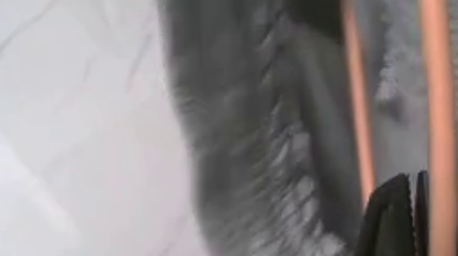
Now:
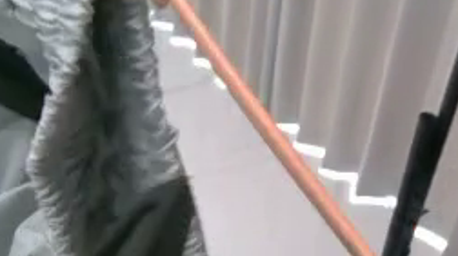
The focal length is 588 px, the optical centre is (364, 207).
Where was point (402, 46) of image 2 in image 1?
out of view
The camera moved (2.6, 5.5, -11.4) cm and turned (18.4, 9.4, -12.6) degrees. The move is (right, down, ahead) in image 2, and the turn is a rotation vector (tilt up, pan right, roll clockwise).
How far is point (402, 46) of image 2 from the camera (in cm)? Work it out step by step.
Match in image 1: out of view, so can't triangulate
Depth by eye ≈ 163.8 cm
